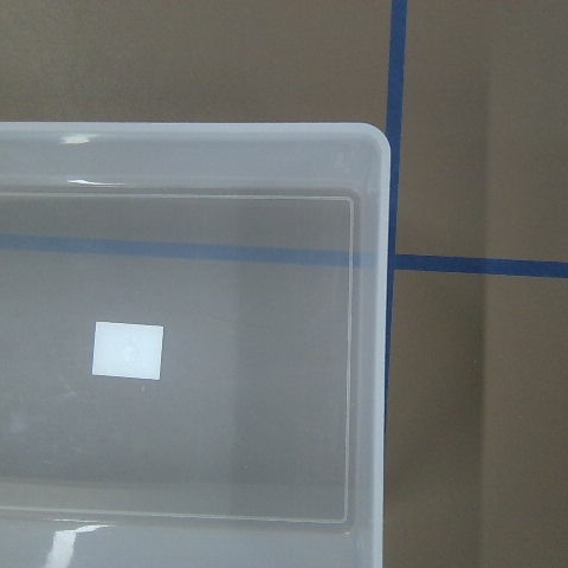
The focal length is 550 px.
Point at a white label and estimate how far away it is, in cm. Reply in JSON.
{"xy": [127, 348], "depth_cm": 36.0}
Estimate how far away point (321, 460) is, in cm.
35.4
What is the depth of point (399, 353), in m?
0.353
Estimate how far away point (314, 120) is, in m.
0.357
